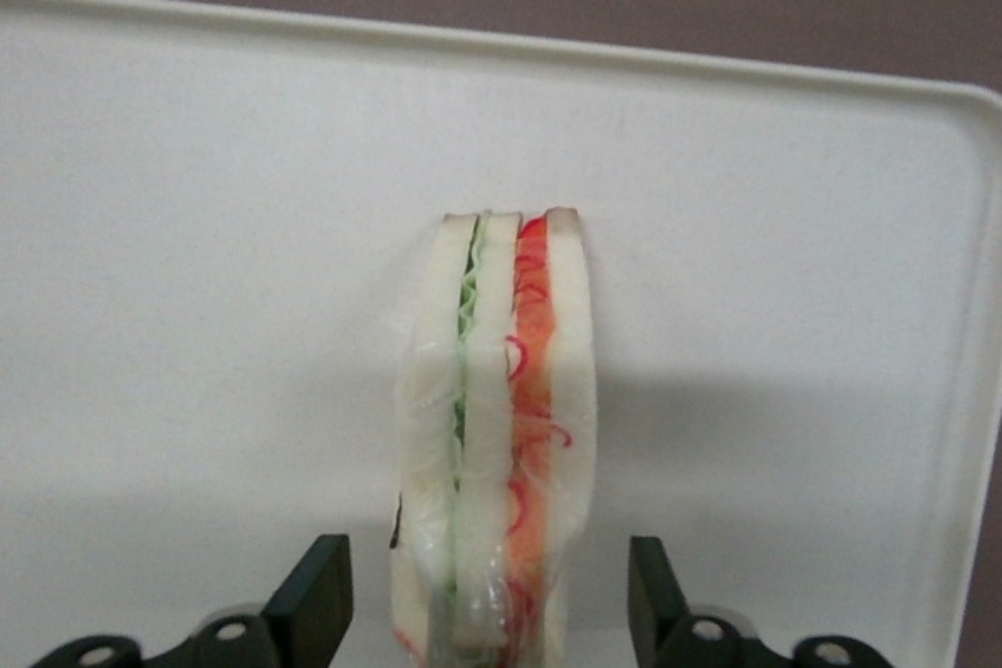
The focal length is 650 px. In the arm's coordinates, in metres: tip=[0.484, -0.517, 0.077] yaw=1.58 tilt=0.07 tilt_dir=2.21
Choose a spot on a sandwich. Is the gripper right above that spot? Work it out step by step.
Sandwich: at (495, 442)
Going straight down, the gripper lands at: (493, 559)
Offset right in the image ≈ 0.001 m
Offset up in the image ≈ 0.031 m
Image right, in the arm's axes = (cos(yaw), sin(yaw)) = (cos(1.58), sin(1.58)) = (-0.009, 1.000)
Image up, in the arm's axes = (-sin(yaw), cos(yaw)) = (-1.000, -0.009)
Move = offset right × image right + offset up × image up = 0.001 × (-0.009, 1.000) + 0.031 × (-1.000, -0.009) = (-0.031, 0.001) m
Goal = tip + move = (0.484, -0.517) + (-0.031, 0.001) = (0.453, -0.516) m
Length of the move = √((-0.031)² + 0.001²) = 0.031 m
Lined up (within 0.02 m)? 0.031 ≥ 0.02, so no
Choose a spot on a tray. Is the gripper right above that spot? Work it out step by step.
Tray: at (202, 242)
Going straight down, the gripper lands at: (493, 559)
Offset right in the image ≈ -0.096 m
Offset up in the image ≈ 0.083 m
Image right, in the arm's axes = (cos(yaw), sin(yaw)) = (cos(1.58), sin(1.58)) = (-0.009, 1.000)
Image up, in the arm's axes = (-sin(yaw), cos(yaw)) = (-1.000, -0.009)
Move = offset right × image right + offset up × image up = -0.096 × (-0.009, 1.000) + 0.083 × (-1.000, -0.009) = (-0.082, -0.097) m
Goal = tip + move = (0.484, -0.517) + (-0.082, -0.097) = (0.402, -0.614) m
Length of the move = √((-0.082)² + (-0.097)²) = 0.127 m
Lined up (within 0.02 m)? 0.127 ≥ 0.02, so no
